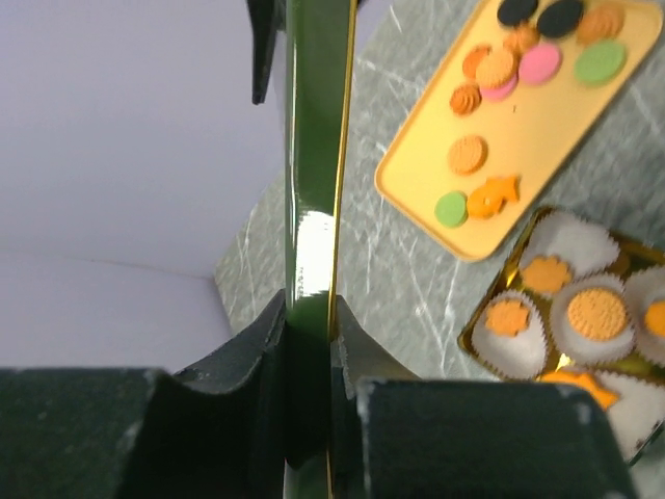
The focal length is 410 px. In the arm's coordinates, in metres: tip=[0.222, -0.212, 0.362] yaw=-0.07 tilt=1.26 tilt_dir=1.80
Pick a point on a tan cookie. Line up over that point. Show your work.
Tan cookie: at (596, 311)
Going straight down, the gripper lands at: (558, 341)
Offset right in the picture ≈ 0.035 m
Offset up in the picture ≈ 0.027 m
Picture right, in the arm's axes = (cos(yaw), sin(yaw)) = (cos(-0.07), sin(-0.07)) = (0.998, -0.070)
Picture up, in the arm's axes = (-sin(yaw), cos(yaw)) = (0.070, 0.998)
Move = offset right · picture right + offset up · picture up = 0.035 · (0.998, -0.070) + 0.027 · (0.070, 0.998) = (0.037, 0.024) m
Goal = tip + move = (0.222, -0.212) + (0.037, 0.024) = (0.259, -0.188) m
Length of the move = √(0.037² + 0.024²) = 0.044 m
Already lined up (within 0.02 m)? 0.044 ≥ 0.02, so no
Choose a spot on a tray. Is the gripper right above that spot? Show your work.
Tray: at (532, 129)
Going straight down, the gripper lands at: (558, 341)
Offset right in the picture ≈ 0.000 m
Offset up in the picture ≈ 0.235 m
Picture right, in the arm's axes = (cos(yaw), sin(yaw)) = (cos(-0.07), sin(-0.07)) = (0.998, -0.070)
Picture up, in the arm's axes = (-sin(yaw), cos(yaw)) = (0.070, 0.998)
Move = offset right · picture right + offset up · picture up = 0.000 · (0.998, -0.070) + 0.235 · (0.070, 0.998) = (0.016, 0.235) m
Goal = tip + move = (0.222, -0.212) + (0.016, 0.235) = (0.238, 0.023) m
Length of the move = √(0.016² + 0.235²) = 0.236 m
Lined up (within 0.02 m)? 0.236 ≥ 0.02, so no
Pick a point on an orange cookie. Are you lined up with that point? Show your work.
Orange cookie: at (468, 155)
Going straight down, the gripper lands at: (558, 341)
Offset right in the picture ≈ -0.074 m
Offset up in the picture ≈ 0.224 m
Picture right, in the arm's axes = (cos(yaw), sin(yaw)) = (cos(-0.07), sin(-0.07)) = (0.998, -0.070)
Picture up, in the arm's axes = (-sin(yaw), cos(yaw)) = (0.070, 0.998)
Move = offset right · picture right + offset up · picture up = -0.074 · (0.998, -0.070) + 0.224 · (0.070, 0.998) = (-0.058, 0.229) m
Goal = tip + move = (0.222, -0.212) + (-0.058, 0.229) = (0.164, 0.017) m
Length of the move = √((-0.058)² + 0.229²) = 0.236 m
Lined up (within 0.02 m)? 0.236 ≥ 0.02, so no
